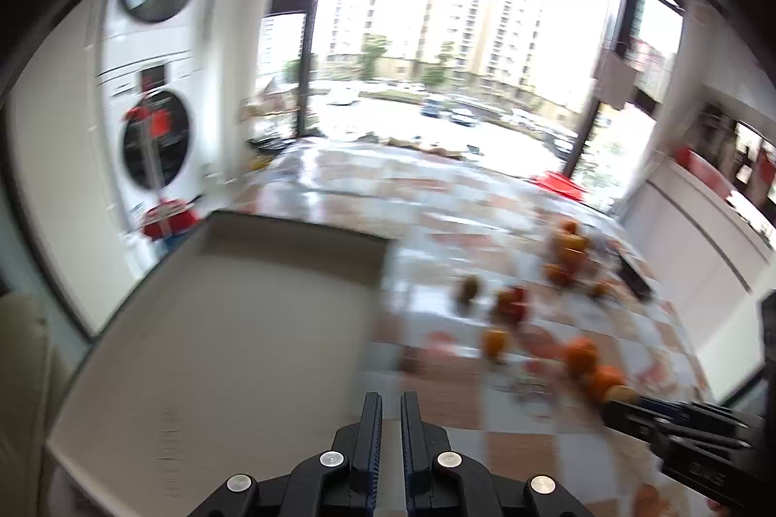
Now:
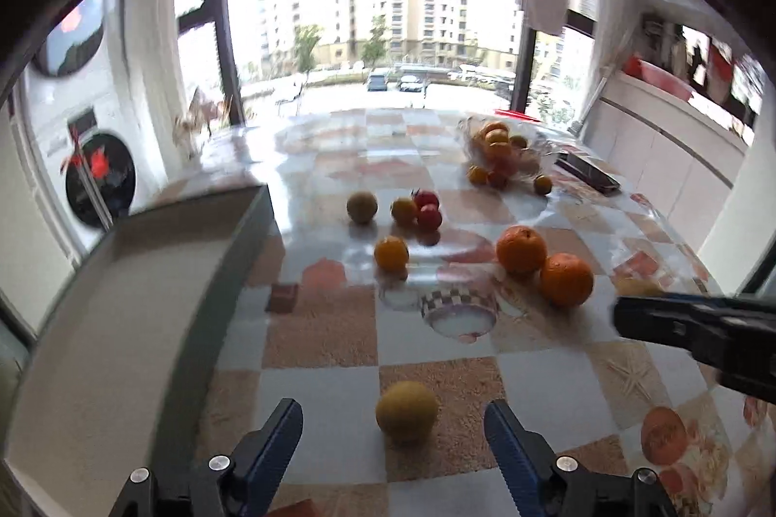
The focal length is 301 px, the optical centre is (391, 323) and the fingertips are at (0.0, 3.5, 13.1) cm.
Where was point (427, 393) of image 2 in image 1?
[514, 456]
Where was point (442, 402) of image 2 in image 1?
[522, 462]
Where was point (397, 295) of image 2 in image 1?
[495, 376]
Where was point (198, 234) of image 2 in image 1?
[304, 260]
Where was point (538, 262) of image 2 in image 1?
[591, 369]
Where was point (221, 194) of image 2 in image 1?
[347, 232]
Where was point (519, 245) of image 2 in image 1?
[584, 355]
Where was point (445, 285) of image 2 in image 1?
[526, 373]
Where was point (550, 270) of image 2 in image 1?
[601, 378]
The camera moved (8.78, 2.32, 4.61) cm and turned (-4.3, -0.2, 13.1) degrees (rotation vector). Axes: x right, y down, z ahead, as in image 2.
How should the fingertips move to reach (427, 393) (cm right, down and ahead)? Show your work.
Match in image 1: (514, 456)
Lens distortion: too large to triangulate
Depth by eye ~ 12.6 cm
Right of the camera = (x - centre x) * depth / focal length = (427 - 391) * 12.6 / 301 = 1.5 cm
Down from the camera = (y - centre y) * depth / focal length = (393 - 323) * 12.6 / 301 = 2.9 cm
From the fingertips = (right, down, depth) - fingertips = (1.5, 2.9, 12.6) - (0.0, 3.5, 13.1) = (1.5, -0.6, -0.5) cm
Would the fingertips close on that exact spot? yes
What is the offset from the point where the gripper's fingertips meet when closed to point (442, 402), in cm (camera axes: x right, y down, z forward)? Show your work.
Match in image 1: (522, 462)
Lens distortion: too large to triangulate
Depth by eye ~ 14.5 cm
Right of the camera = (x - centre x) * depth / focal length = (442 - 391) * 14.5 / 301 = 2.5 cm
Down from the camera = (y - centre y) * depth / focal length = (402 - 323) * 14.5 / 301 = 3.8 cm
From the fingertips = (right, down, depth) - fingertips = (2.5, 3.8, 14.5) - (0.0, 3.5, 13.1) = (2.5, 0.3, 1.4) cm
Would the fingertips close on that exact spot? maybe
